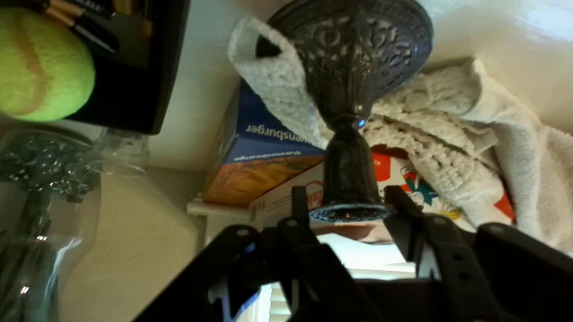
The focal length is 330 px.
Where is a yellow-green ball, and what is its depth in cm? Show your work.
Pixel: (44, 67)
Endpoints: (47, 17), (47, 120)
Span in pixels = 120 - 17 = 103 px
Physical span ≈ 5.7 cm
Depth = focal length · physical span / span in pixels = 330 · 5.7 / 103 = 18.3 cm
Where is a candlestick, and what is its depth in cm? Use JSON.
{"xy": [351, 165], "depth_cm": 14.5}
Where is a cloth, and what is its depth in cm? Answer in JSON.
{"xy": [282, 85], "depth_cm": 16.8}
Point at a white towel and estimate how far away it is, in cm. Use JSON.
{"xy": [528, 165], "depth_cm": 22.7}
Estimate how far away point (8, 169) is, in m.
0.342
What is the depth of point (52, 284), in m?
0.348
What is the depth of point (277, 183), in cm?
35.8
